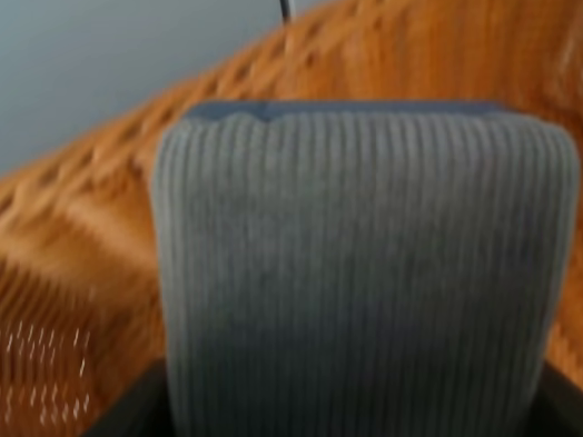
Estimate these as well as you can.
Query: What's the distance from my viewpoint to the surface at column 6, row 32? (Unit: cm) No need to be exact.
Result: Its depth is about 31cm.
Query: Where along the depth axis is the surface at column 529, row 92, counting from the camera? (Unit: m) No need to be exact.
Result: I'd estimate 0.29m.
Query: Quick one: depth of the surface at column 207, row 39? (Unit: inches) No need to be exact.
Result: It's roughly 13in from the lens.
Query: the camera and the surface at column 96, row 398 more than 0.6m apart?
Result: Nope
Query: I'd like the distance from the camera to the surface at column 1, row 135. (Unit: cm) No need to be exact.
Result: Close to 32cm.
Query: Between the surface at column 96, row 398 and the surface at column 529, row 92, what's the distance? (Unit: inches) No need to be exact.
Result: Looks like 9in.
